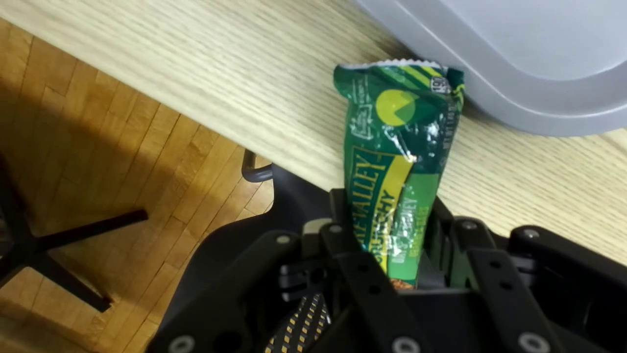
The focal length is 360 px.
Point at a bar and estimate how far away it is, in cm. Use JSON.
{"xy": [392, 142], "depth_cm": 13.1}
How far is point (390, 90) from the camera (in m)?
0.126
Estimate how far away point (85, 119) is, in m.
1.024
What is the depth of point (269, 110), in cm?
17.8
